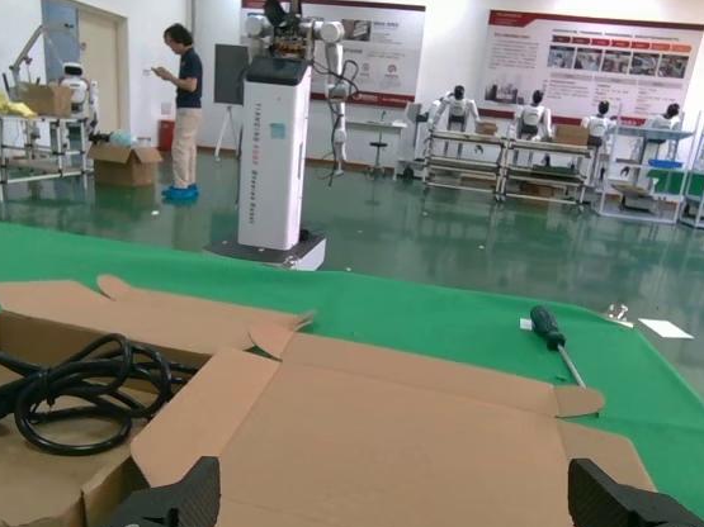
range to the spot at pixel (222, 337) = 0.499 m.
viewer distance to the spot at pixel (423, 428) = 0.364 m.
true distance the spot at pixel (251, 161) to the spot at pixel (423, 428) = 2.328 m.
